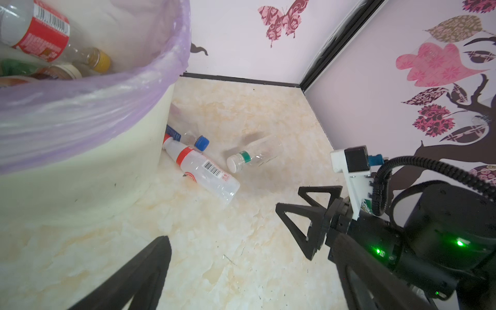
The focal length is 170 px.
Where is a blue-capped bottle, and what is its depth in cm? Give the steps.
Position in the image: (181, 129)
Opposite edges: (175, 140), (191, 122)
Size in the image = √((191 − 175)² + (140 − 122)²) = 24 px
Physical size ≈ 5.5 cm
Distance from the camera = focal length × physical size / size in the image = 170 × 5.5 / 24 = 39.0 cm
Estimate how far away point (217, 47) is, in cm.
54.4
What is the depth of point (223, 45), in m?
0.548
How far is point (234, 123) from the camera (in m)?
0.527
